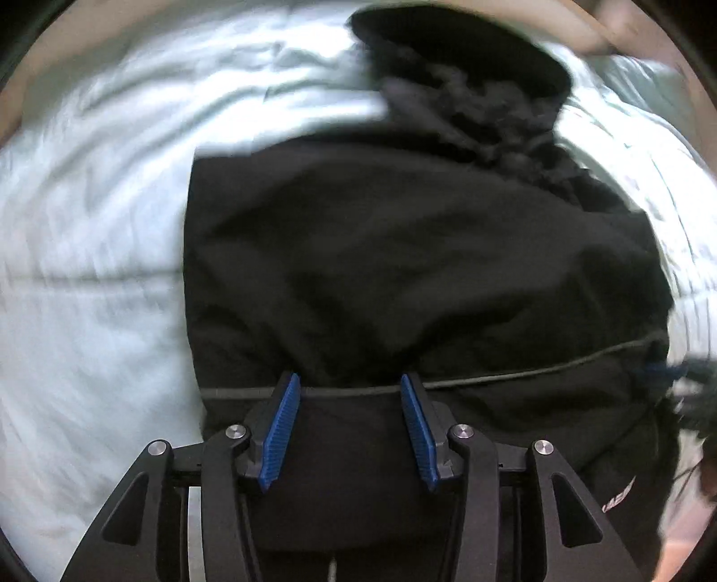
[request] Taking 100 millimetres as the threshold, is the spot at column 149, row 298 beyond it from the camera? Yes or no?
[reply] Yes
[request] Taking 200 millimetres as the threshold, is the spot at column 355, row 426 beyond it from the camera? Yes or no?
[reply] No
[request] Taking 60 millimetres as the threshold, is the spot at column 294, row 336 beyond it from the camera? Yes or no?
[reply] Yes
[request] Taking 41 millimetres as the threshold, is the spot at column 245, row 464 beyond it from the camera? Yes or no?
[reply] Yes
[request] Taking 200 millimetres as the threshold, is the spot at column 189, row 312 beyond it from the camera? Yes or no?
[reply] No
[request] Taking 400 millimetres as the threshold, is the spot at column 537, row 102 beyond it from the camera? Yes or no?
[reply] No
